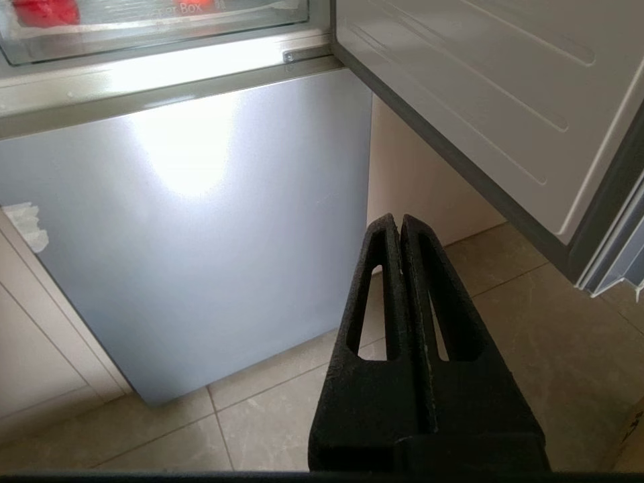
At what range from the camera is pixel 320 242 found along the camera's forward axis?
97.6 cm

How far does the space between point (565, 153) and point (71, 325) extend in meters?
0.973

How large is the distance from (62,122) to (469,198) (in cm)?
99.7

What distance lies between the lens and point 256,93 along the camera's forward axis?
699 millimetres

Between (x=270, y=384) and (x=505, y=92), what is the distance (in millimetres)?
974

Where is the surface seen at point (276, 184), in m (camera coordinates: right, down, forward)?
(-0.083, -0.108, 0.828)

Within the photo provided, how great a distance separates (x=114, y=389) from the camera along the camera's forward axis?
1.145m

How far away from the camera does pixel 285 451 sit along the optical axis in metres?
1.044

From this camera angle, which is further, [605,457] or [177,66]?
[605,457]

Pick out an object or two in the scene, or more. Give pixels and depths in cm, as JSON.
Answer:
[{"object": "floor", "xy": [534, 323], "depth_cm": 123.4}]

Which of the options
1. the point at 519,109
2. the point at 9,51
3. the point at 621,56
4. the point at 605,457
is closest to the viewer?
the point at 621,56

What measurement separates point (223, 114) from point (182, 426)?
0.785 metres

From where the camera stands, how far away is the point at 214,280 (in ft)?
3.007

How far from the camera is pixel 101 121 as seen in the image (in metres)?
0.637

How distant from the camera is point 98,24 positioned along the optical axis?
2.148 feet

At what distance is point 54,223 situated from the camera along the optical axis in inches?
27.88

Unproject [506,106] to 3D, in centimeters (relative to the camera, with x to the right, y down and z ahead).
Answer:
(16.9, -12.5, 39.1)

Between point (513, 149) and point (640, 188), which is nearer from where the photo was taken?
point (640, 188)
